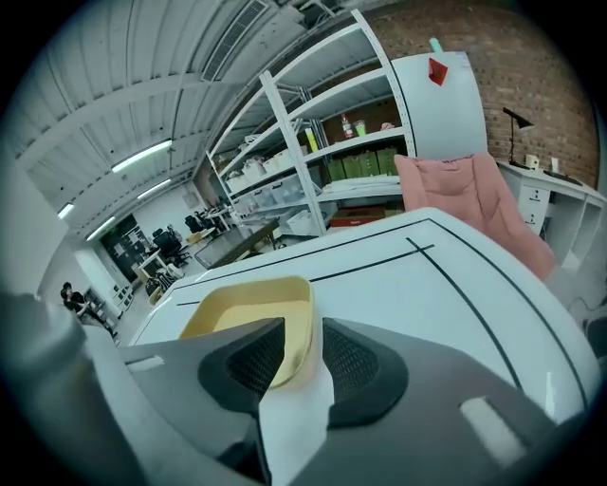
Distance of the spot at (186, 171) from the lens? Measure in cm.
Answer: The spot at (186, 171) sits about 416.9 cm away.
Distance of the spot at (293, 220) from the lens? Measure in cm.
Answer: The spot at (293, 220) sits about 181.9 cm away.
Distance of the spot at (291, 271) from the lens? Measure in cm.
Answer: The spot at (291, 271) sits about 26.9 cm away.
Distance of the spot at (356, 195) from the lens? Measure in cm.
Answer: The spot at (356, 195) sits about 122.9 cm away.
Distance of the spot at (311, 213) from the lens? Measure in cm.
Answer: The spot at (311, 213) sits about 176.8 cm away.
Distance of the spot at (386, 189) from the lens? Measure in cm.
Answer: The spot at (386, 189) sits about 101.8 cm away.
